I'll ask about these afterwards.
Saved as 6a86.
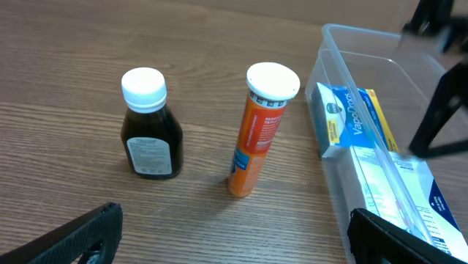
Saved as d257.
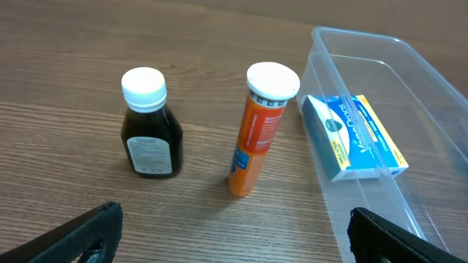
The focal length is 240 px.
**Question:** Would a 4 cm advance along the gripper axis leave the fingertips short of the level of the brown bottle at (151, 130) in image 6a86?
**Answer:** Yes

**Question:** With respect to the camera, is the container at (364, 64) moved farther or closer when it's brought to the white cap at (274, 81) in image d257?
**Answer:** Closer

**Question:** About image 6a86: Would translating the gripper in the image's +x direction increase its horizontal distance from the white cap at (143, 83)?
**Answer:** Yes

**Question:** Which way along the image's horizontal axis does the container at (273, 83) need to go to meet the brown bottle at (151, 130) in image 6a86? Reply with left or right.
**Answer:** Left

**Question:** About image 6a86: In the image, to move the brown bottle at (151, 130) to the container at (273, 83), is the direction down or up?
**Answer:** Up

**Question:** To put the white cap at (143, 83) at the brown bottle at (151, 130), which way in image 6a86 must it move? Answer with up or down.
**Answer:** Down

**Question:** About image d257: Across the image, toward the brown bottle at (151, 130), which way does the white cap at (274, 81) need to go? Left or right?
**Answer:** Left

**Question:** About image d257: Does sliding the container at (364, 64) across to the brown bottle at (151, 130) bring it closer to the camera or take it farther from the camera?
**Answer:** Closer

